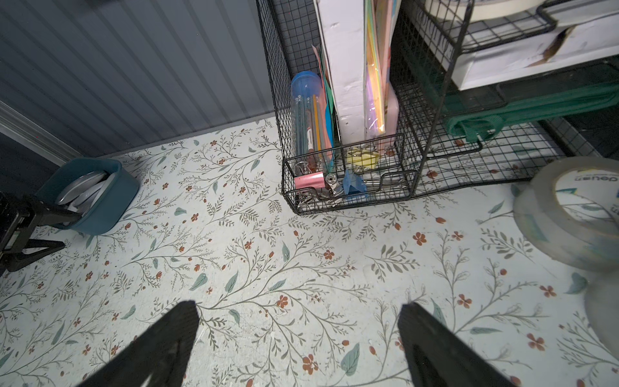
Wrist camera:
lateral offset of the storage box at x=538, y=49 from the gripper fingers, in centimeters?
22cm to the right
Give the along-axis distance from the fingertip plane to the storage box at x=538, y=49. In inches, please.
7in
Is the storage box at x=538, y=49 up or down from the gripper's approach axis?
up
